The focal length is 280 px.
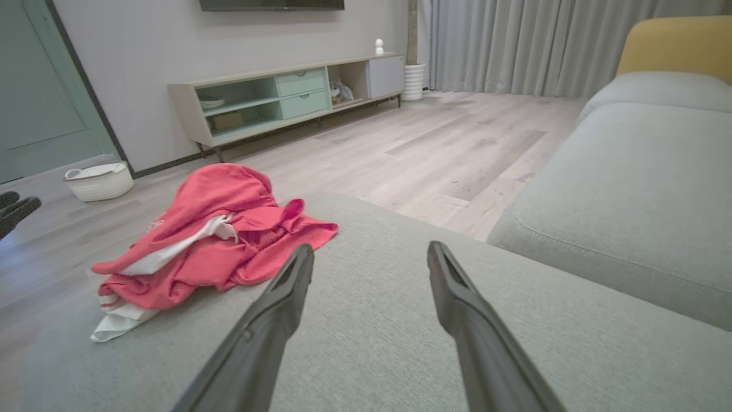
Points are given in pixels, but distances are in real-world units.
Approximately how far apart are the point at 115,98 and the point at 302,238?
6.556 ft

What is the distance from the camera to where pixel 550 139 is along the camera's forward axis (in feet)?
5.88

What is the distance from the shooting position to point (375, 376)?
0.23 metres

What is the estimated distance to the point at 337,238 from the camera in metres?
0.41

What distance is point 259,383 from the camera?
0.210 feet

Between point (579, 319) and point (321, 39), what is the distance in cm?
287.8

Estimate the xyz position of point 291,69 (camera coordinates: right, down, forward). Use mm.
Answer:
(-524, -1120, 1954)

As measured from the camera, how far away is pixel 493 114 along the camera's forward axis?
8.016ft

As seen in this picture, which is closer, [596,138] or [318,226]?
[318,226]

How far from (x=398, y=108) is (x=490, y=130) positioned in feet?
4.00

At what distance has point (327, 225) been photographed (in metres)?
0.41

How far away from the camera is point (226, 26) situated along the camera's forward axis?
1890 millimetres

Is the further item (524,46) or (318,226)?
(524,46)

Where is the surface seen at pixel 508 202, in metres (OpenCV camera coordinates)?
(0.600, -0.116, 1.188)

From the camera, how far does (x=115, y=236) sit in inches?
49.24

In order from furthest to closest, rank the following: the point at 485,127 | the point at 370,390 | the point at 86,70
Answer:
1. the point at 485,127
2. the point at 86,70
3. the point at 370,390

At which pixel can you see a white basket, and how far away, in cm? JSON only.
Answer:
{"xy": [100, 180], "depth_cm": 151.7}

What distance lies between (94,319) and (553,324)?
507 mm
